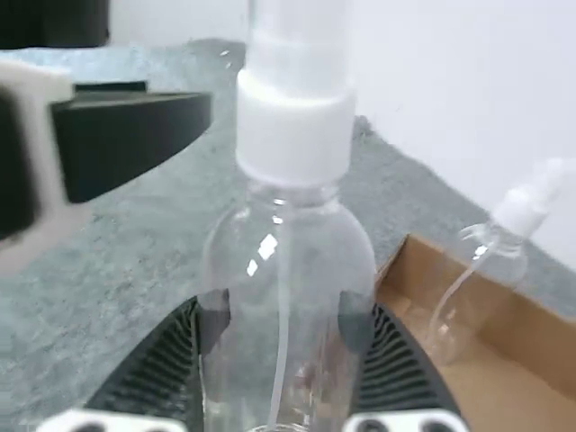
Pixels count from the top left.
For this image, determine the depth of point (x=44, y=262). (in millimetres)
about 266 mm
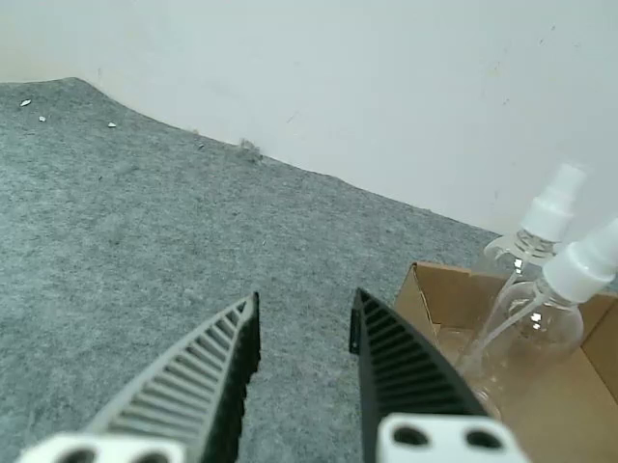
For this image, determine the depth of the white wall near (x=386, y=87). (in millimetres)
about 422 mm
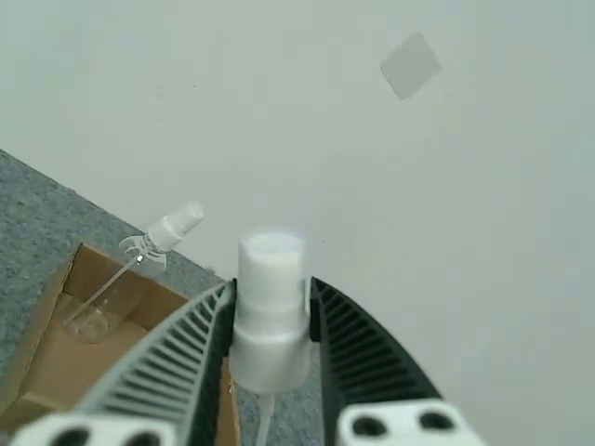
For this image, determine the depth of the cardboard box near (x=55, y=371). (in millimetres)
about 299 mm
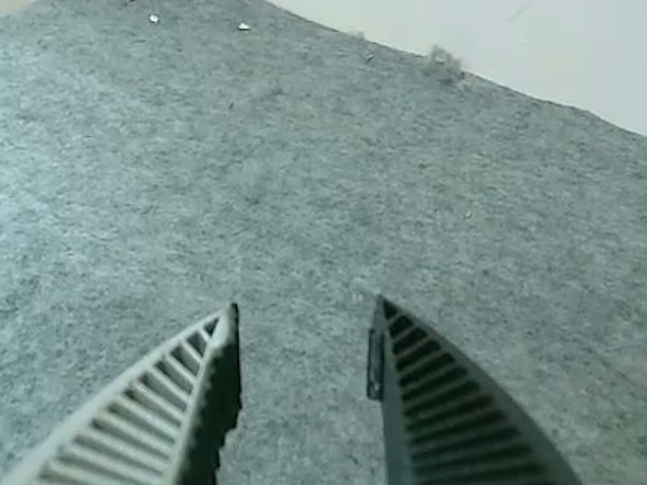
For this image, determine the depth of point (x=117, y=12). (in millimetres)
about 487 mm
